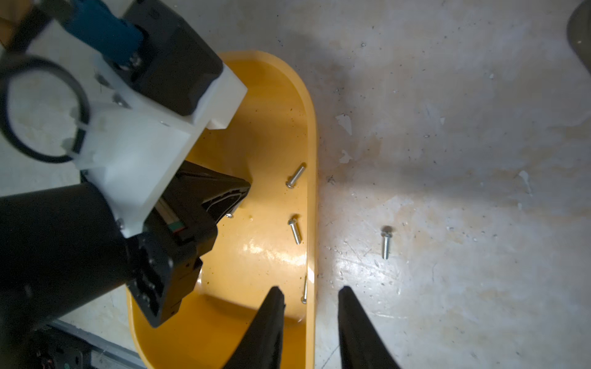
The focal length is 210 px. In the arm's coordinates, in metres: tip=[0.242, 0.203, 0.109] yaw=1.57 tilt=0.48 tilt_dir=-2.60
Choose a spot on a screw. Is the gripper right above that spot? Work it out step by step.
Screw: pixel (292, 222)
Spot straight below the gripper: (316, 262)
Offset right in the picture ≈ -0.034 m
Offset up in the picture ≈ 0.009 m
Picture right, in the arm's axes = (cos(yaw), sin(yaw)) = (cos(1.57), sin(1.57)) = (0.001, 1.000)
Picture up, in the arm's axes = (-sin(yaw), cos(yaw)) = (-1.000, 0.001)
Move = offset right * picture right + offset up * picture up = -0.034 * (0.001, 1.000) + 0.009 * (-1.000, 0.001) = (-0.009, -0.034) m
Target = tip + move = (0.242, 0.203) + (-0.009, -0.034) = (0.233, 0.169) m
Distance to move = sqrt((-0.009)^2 + (-0.034)^2) = 0.035 m
Lined up (within 0.02 m)? 0.035 >= 0.02, so no
